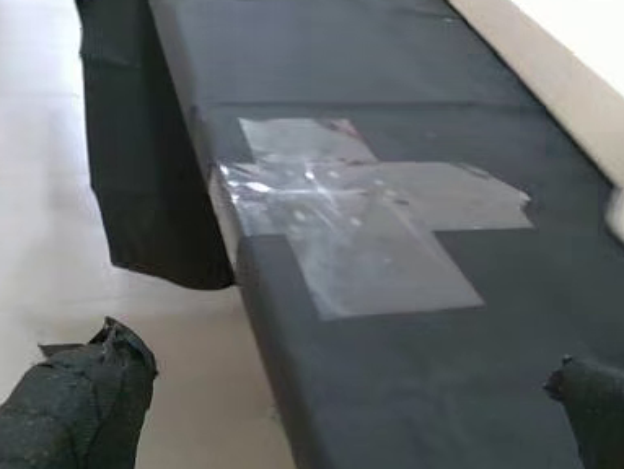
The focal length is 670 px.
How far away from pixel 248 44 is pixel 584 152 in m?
0.224

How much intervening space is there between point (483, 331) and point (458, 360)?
0.020 metres

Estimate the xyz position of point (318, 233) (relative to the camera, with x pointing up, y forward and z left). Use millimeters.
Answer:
(0, 269, -3)

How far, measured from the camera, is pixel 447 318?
0.767 ft

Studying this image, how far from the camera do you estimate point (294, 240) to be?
263 millimetres

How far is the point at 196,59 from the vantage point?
0.418 metres

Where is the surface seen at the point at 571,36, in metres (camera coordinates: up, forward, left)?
(0.127, 0.434, -0.167)

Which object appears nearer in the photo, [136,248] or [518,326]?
[518,326]

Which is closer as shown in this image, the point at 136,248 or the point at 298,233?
the point at 298,233

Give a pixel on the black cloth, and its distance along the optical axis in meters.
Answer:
(442, 388), 0.204 meters

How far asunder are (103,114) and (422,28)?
1.571 feet

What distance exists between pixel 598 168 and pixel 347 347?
22.0cm

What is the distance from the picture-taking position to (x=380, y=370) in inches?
8.14

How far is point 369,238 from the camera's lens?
0.891ft

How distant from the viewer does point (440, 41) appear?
20.37 inches

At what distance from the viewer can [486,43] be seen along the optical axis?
53.1 cm

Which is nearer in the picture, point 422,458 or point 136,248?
point 422,458

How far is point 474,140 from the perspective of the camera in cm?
36.9
